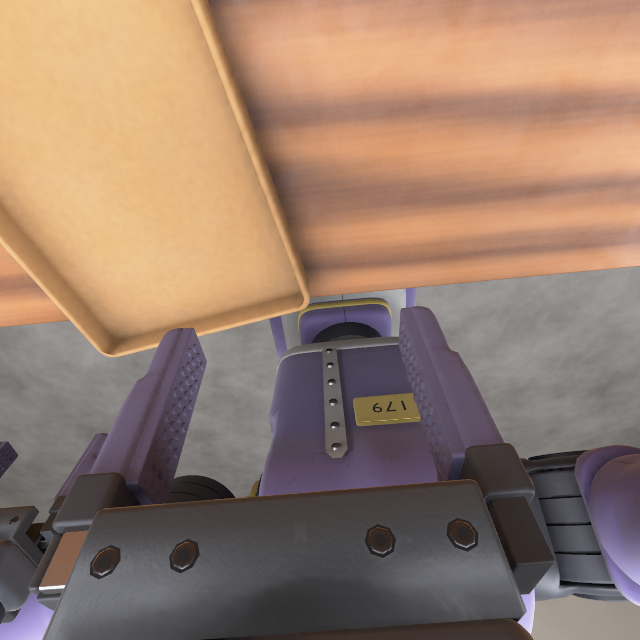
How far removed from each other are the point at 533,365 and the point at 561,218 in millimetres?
1454

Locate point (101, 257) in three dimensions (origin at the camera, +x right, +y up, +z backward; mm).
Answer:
(-144, 41, -246)

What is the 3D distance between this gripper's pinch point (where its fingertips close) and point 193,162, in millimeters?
141

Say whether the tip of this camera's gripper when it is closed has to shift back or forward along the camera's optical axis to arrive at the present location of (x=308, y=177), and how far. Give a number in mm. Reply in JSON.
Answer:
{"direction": "forward", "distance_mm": 94}

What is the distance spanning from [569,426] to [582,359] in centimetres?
46.6

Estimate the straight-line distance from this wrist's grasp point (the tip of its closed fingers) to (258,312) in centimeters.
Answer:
13.6

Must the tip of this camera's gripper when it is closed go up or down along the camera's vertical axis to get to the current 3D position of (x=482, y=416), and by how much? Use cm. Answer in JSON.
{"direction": "down", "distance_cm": 1.7}

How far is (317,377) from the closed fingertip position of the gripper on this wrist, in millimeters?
295

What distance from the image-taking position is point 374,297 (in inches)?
22.63

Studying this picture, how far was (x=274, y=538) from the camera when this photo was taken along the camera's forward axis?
6.1 cm

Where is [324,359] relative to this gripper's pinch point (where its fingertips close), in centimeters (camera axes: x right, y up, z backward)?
(1.3, -4.2, -31.9)

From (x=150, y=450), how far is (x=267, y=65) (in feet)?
0.619

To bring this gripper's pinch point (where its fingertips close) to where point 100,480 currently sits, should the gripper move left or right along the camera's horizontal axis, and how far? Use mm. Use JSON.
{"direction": "left", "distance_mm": 40}

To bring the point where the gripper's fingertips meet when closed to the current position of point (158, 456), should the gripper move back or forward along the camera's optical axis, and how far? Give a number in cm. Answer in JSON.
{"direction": "back", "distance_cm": 3.7}

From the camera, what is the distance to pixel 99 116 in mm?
196

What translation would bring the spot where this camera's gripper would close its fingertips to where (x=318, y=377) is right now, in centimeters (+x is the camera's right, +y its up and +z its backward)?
(0.5, -5.9, -28.9)

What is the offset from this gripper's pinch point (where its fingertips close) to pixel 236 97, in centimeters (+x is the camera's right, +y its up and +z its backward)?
(-3.3, 11.1, -4.8)

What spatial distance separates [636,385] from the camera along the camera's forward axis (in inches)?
63.03

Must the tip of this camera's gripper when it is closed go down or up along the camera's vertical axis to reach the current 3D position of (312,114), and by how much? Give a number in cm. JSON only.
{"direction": "up", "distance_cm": 11.7}

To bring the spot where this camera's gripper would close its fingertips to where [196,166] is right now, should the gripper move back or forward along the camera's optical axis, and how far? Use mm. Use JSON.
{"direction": "forward", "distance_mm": 83}
